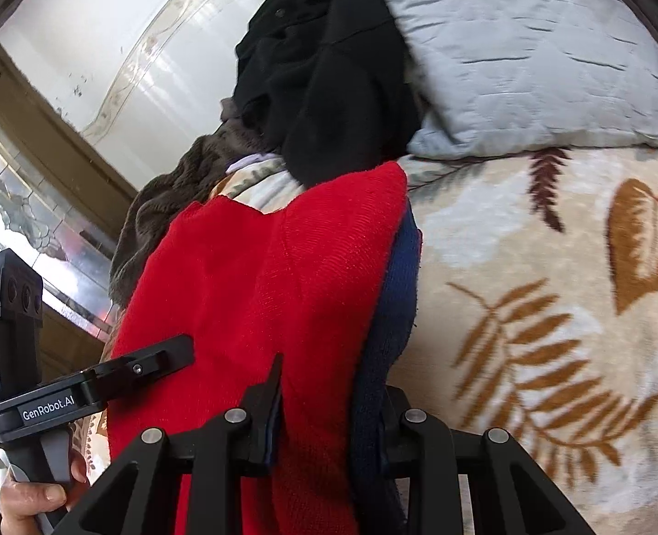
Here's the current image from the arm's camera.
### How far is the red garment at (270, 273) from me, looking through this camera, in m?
around 0.132 m

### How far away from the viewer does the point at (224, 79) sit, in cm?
around 117.9 cm

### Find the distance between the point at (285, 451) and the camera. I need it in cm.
around 7.6 cm

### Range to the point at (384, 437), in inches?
around 2.8 in

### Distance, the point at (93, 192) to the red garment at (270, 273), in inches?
around 45.1 in

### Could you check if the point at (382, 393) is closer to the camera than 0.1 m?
yes

